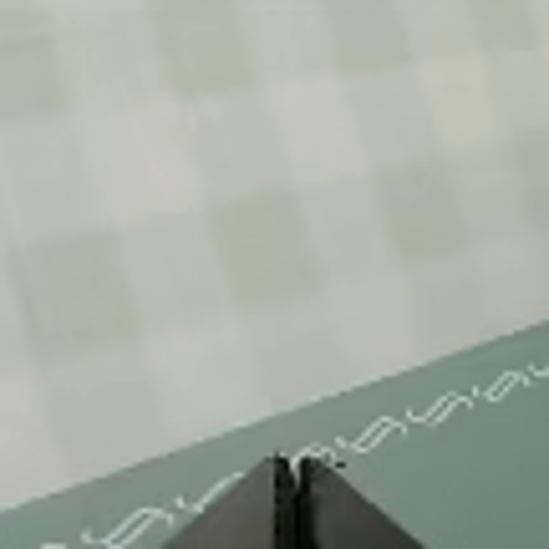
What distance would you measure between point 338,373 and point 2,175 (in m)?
0.138

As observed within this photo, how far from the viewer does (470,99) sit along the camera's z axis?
50.8 cm

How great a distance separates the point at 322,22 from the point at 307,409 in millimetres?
151

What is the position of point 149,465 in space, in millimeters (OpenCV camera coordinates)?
(-40, 61, 393)

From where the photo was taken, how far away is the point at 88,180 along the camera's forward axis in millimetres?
404

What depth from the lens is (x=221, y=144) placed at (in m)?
0.435

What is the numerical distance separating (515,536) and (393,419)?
0.072 metres

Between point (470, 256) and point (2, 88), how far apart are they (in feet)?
0.645

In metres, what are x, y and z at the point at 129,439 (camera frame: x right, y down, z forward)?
(-0.046, 0.053, 0.391)

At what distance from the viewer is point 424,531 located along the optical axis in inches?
17.50

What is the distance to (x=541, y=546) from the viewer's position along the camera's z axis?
47.4cm

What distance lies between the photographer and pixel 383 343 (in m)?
0.454

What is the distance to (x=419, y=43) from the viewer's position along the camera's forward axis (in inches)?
19.63

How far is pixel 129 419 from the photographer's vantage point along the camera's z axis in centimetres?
39.2

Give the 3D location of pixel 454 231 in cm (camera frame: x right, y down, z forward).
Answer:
(7.2, -1.7, 48.7)

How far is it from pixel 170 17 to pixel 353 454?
168mm

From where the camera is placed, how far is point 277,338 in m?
0.429

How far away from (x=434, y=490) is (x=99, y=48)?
20.0 cm
